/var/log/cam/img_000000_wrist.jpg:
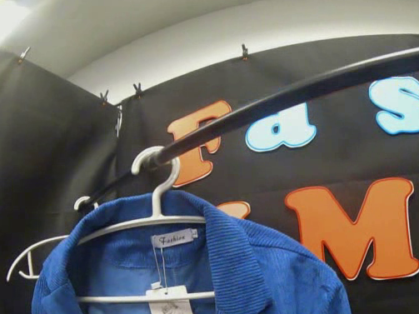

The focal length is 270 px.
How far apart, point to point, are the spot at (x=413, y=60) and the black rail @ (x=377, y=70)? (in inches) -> 1.0
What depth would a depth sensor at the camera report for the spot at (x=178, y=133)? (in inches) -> 41.6
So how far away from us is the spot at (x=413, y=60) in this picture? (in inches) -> 4.8
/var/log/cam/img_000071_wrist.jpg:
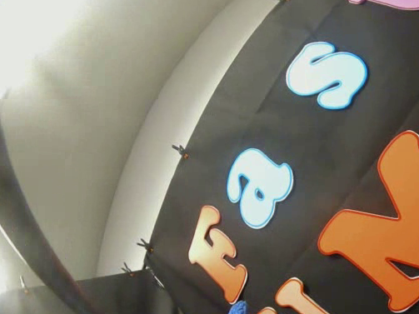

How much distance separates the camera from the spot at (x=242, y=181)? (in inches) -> 34.2
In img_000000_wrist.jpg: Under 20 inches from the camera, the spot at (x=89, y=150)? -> no
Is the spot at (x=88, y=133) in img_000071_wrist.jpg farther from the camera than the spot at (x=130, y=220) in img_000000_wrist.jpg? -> yes
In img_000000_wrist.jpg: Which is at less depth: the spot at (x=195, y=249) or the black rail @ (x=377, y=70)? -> black rail @ (x=377, y=70)
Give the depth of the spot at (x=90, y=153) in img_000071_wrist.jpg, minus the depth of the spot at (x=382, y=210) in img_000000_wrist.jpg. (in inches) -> 69.2
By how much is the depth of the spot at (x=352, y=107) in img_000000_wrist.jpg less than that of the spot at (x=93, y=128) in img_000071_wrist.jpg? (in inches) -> 57.6
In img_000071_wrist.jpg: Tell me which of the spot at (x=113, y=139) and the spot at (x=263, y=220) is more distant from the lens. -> spot at (x=113, y=139)
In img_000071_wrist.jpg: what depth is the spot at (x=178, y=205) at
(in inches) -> 44.7
